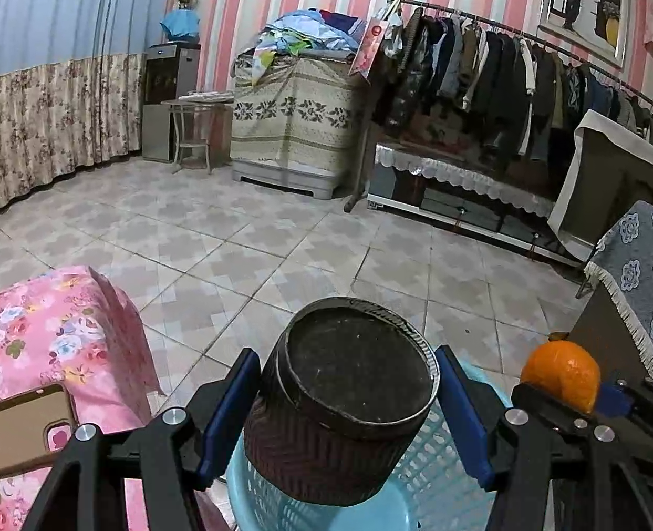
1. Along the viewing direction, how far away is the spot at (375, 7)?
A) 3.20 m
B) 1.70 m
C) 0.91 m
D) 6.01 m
B)
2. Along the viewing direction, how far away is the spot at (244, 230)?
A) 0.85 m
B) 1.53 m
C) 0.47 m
B)
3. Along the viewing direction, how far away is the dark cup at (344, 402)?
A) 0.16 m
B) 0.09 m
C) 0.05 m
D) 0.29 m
B)
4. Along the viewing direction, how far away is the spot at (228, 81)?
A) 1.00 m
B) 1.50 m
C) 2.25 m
C)
